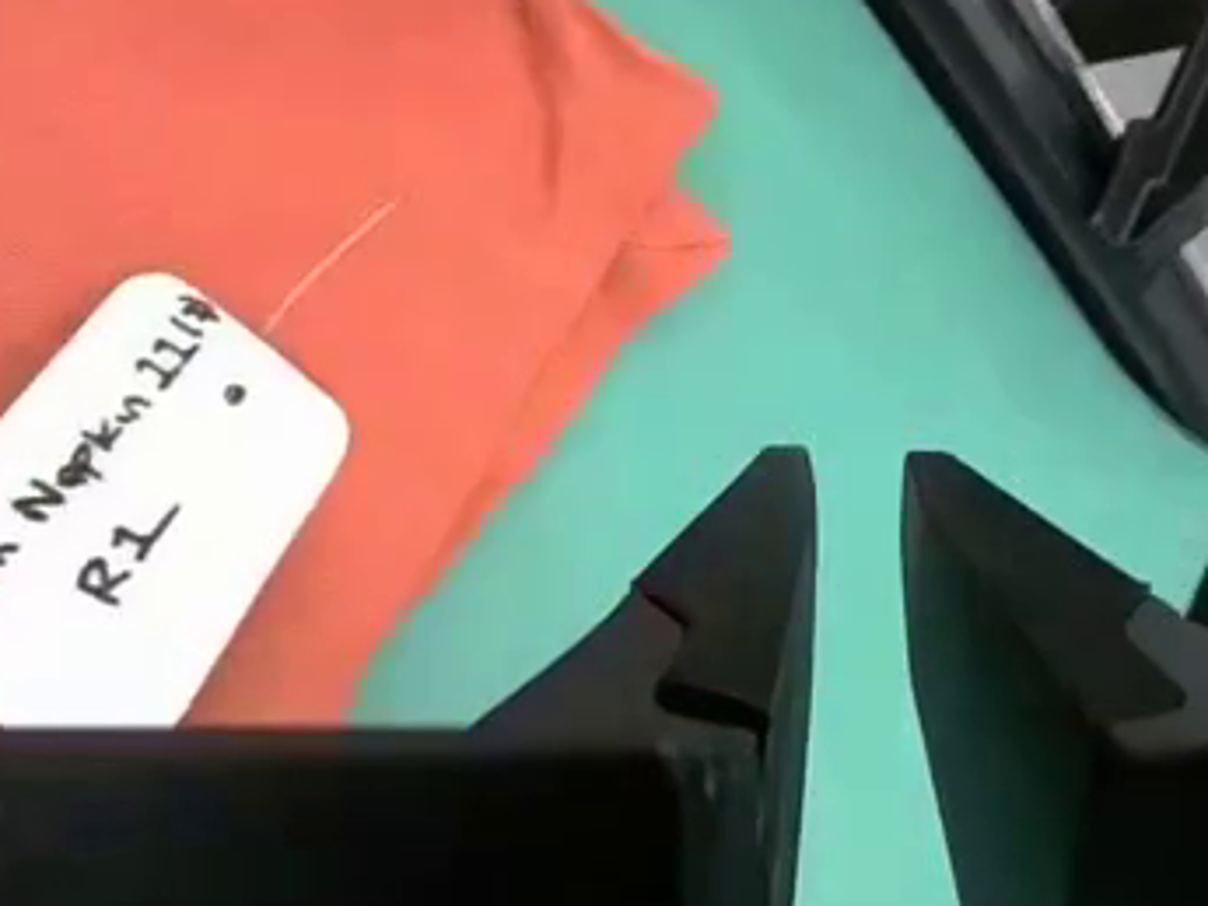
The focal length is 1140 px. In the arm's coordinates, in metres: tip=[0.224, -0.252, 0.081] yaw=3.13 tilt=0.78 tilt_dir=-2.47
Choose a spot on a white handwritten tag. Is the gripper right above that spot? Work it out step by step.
White handwritten tag: pixel (68, 582)
Going straight down, the gripper lands at: (479, 467)
Gap right in the picture ≈ -0.055 m
Gap up in the picture ≈ -0.013 m
Picture right, in the arm's axes = (cos(yaw), sin(yaw)) = (cos(3.13), sin(3.13)) = (-1.000, 0.012)
Picture up, in the arm's axes = (-sin(yaw), cos(yaw)) = (-0.012, -1.000)
Move = gap right × picture right + gap up × picture up = -0.055 × (-1.000, 0.012) + (-0.013) × (-0.012, -1.000) = (0.055, 0.012) m
Goal = tip + move = (0.224, -0.252) + (0.055, 0.012) = (0.279, -0.240) m
Distance to move = √(0.055² + 0.012²) = 0.056 m
Lined up (within 0.02 m)? 0.056 ≥ 0.02, so no
